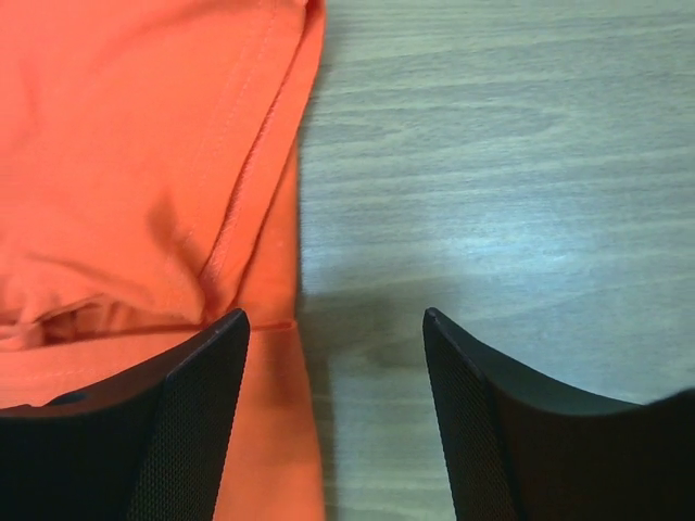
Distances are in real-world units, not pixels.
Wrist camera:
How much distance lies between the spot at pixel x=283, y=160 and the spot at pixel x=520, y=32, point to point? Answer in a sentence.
Measured in 3D, the distance from the spot at pixel x=283, y=160 to the spot at pixel x=520, y=32 is 0.112 meters.
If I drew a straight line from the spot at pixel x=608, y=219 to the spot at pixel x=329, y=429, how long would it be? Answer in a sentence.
The vector from the spot at pixel x=608, y=219 to the spot at pixel x=329, y=429 has a length of 0.148 meters.
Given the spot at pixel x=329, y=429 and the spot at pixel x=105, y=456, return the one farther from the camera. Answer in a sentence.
Checking the spot at pixel x=329, y=429 against the spot at pixel x=105, y=456, the farther from the camera turns out to be the spot at pixel x=329, y=429.
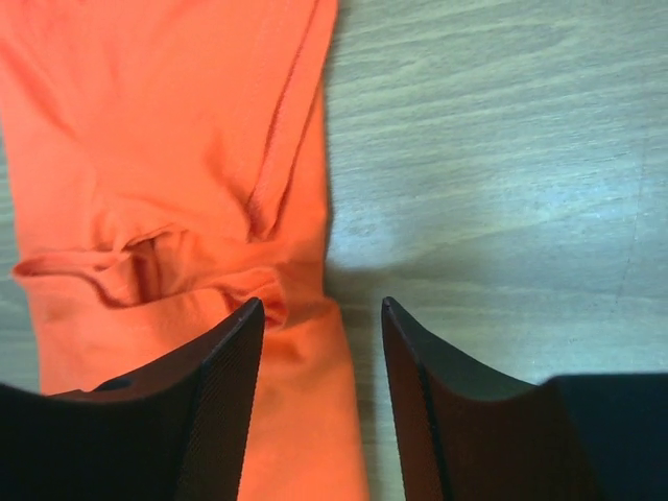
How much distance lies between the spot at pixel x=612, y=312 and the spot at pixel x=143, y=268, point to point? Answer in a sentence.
Measured in 3D, the distance from the spot at pixel x=612, y=312 to the spot at pixel x=143, y=268 is 0.227 meters.
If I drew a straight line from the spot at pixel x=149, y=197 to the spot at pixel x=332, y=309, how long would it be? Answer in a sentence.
The vector from the spot at pixel x=149, y=197 to the spot at pixel x=332, y=309 has a length of 0.113 meters.
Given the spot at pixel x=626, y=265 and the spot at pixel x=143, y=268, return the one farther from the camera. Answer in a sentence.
Checking the spot at pixel x=626, y=265 against the spot at pixel x=143, y=268, the farther from the camera turns out to be the spot at pixel x=143, y=268.
